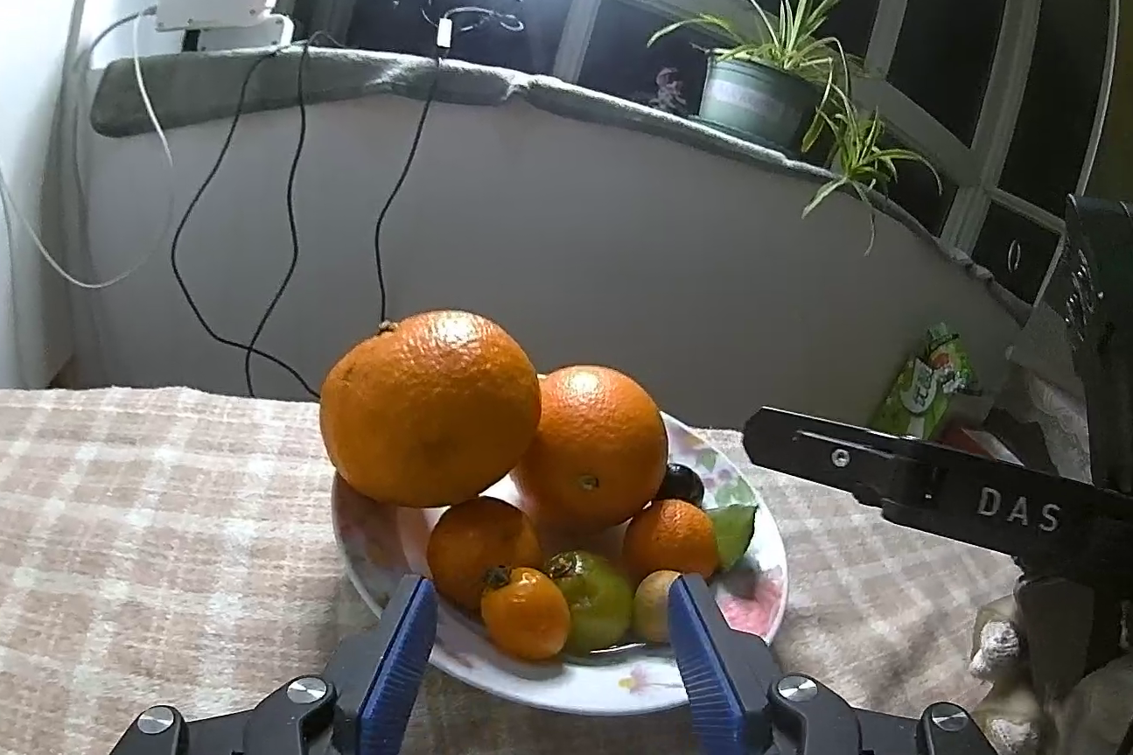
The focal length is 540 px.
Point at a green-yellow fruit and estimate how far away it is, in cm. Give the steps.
Location: (592, 594)
Edges: (580, 550), (605, 647)
Size in pixels = sqrt((605 - 580)**2 + (647 - 550)**2) = 100 px
Physical size ~ 3.4 cm
Distance from the camera = focal length * physical size / size in pixels = 540 * 3.4 / 100 = 18.4 cm
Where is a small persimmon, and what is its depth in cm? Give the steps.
Location: (524, 613)
Edges: (492, 644), (562, 594)
Size in pixels = sqrt((562 - 492)**2 + (644 - 594)**2) = 86 px
Physical size ~ 2.5 cm
Distance from the camera = focal length * physical size / size in pixels = 540 * 2.5 / 86 = 15.7 cm
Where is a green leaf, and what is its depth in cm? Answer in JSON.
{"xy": [733, 529], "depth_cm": 19.5}
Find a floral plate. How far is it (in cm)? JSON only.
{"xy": [748, 610], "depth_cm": 18.4}
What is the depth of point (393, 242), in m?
0.478
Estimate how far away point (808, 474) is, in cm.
15.0
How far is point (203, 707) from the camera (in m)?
0.129
